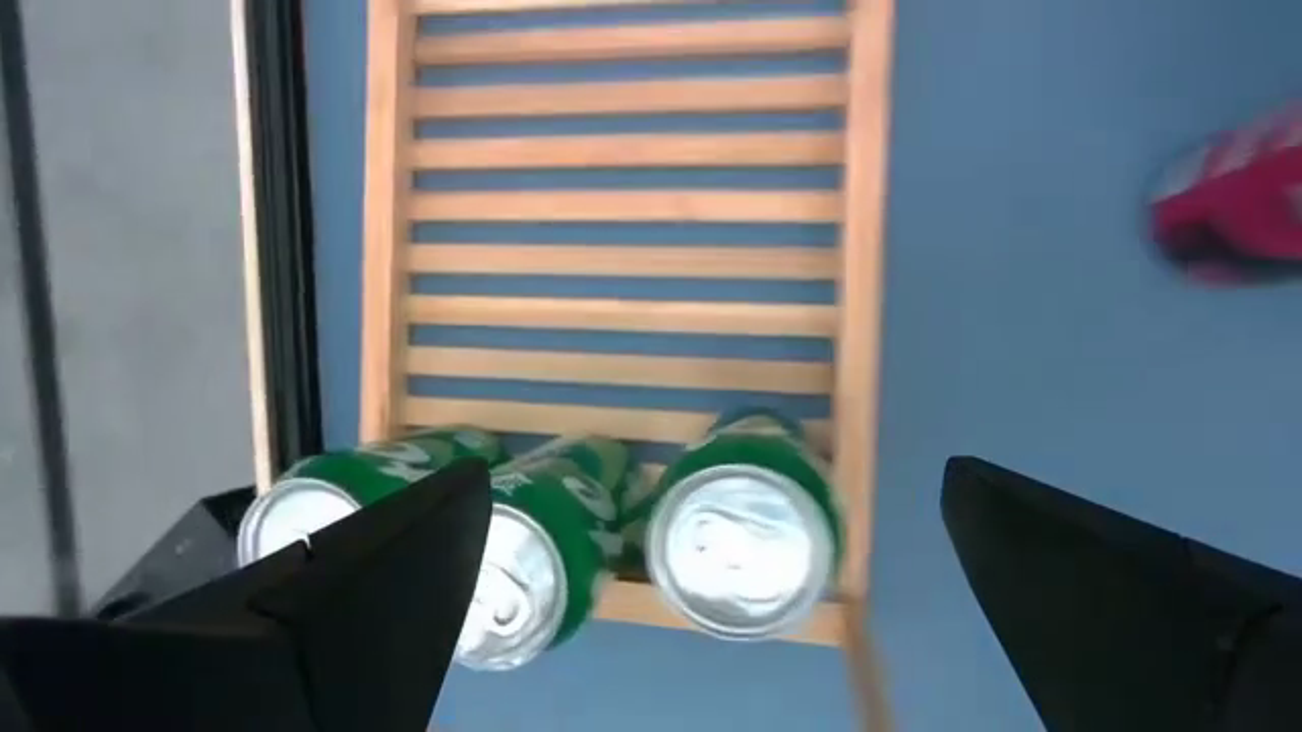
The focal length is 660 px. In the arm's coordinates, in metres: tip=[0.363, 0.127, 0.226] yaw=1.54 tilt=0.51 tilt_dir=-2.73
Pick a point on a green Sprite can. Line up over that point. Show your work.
Green Sprite can: at (332, 484)
Going straight down, the gripper lands at: (762, 468)
Offset right in the picture ~ -0.147 m
Offset up in the picture ~ -0.006 m
Picture right, in the arm's axes = (cos(yaw), sin(yaw)) = (cos(1.54), sin(1.54)) = (0.031, 1.000)
Picture up, in the arm's axes = (-sin(yaw), cos(yaw)) = (-1.000, 0.031)
Move = offset right * picture right + offset up * picture up = -0.147 * (0.031, 1.000) + (-0.006) * (-1.000, 0.031) = (0.001, -0.147) m
Goal = tip + move = (0.363, 0.127) + (0.001, -0.147) = (0.364, -0.020) m
Distance to move = sqrt(0.001**2 + (-0.147)**2) = 0.147 m
Lined up already (within 0.02 m)? 0.147 >= 0.02, so no
